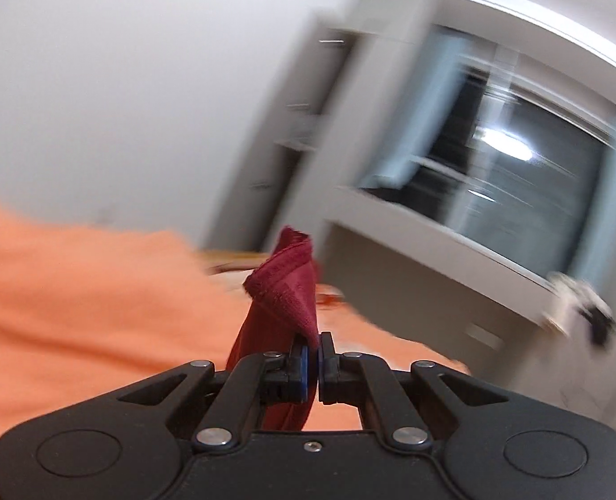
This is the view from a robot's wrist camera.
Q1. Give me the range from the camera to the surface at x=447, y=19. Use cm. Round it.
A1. approx. 196 cm

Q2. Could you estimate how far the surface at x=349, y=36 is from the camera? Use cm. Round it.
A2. approx. 201 cm

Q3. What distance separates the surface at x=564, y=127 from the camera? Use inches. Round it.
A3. approx. 80 in

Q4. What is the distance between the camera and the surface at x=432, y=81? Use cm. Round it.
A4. approx. 213 cm

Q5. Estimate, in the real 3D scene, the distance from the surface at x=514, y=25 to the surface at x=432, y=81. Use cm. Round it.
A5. approx. 80 cm

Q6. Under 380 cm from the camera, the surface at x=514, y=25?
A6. yes

